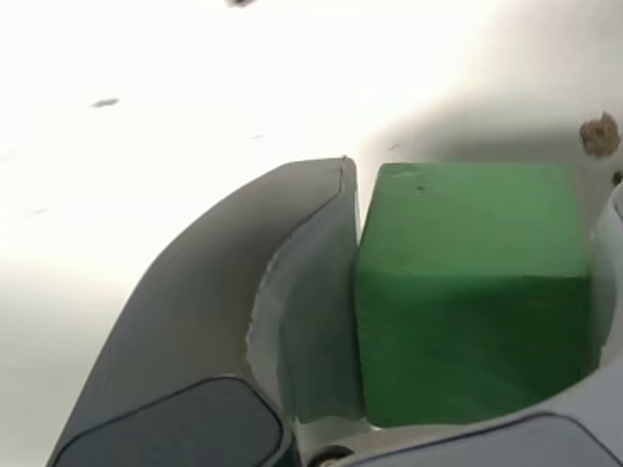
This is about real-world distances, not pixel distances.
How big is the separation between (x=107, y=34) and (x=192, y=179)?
5.0 cm

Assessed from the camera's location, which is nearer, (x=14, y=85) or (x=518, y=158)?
(x=518, y=158)

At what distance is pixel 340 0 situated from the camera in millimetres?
179

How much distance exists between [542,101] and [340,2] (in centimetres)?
6.2

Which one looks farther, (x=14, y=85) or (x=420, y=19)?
(x=14, y=85)

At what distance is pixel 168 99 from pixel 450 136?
86 millimetres

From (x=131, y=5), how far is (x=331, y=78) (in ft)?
0.200

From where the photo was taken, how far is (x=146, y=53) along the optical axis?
7.80 inches

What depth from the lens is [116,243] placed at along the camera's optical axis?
23.6cm

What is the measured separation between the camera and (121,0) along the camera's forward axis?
19.2 centimetres

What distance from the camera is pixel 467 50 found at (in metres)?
0.178

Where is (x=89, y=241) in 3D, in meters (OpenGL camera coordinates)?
(-0.078, -0.003, -0.238)

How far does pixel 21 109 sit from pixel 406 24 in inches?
4.95

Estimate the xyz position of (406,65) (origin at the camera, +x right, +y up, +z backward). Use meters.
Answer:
(0.027, 0.047, -0.184)

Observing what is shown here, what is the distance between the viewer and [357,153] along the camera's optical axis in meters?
0.200

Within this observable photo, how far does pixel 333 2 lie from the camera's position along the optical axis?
17.9 cm

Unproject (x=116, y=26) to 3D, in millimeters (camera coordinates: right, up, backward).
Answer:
(-57, 60, -196)

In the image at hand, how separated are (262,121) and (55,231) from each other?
90 millimetres

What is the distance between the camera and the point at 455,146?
192 millimetres

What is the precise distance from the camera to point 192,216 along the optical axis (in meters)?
0.223
